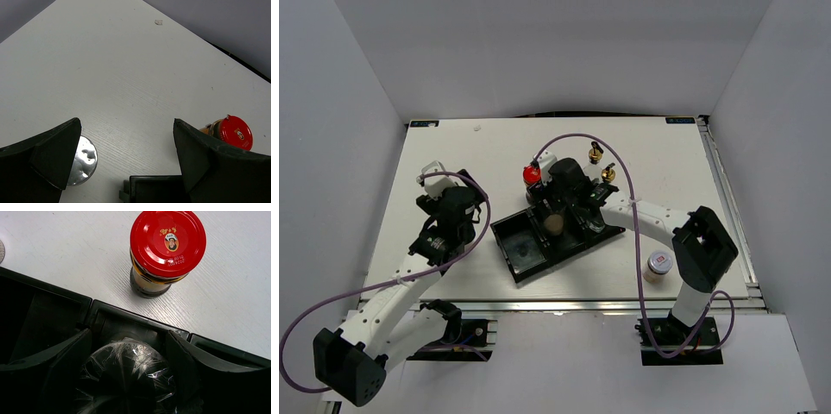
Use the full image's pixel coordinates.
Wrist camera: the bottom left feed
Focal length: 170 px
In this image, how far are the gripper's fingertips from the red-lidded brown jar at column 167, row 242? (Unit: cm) 8.5
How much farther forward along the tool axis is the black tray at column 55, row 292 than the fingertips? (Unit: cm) 5.8
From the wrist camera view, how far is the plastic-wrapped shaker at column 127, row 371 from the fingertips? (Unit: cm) 5.2
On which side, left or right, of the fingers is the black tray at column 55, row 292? left
